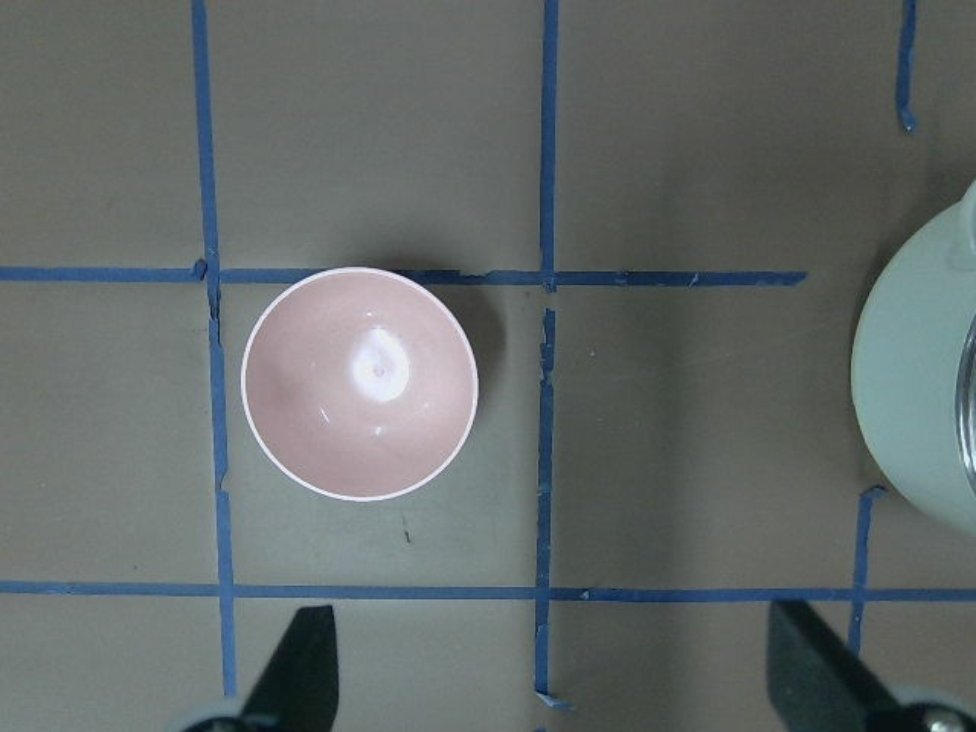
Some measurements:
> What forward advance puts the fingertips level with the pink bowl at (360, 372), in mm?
352
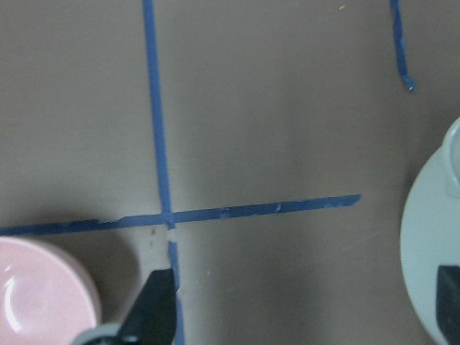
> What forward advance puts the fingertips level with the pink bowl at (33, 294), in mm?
214
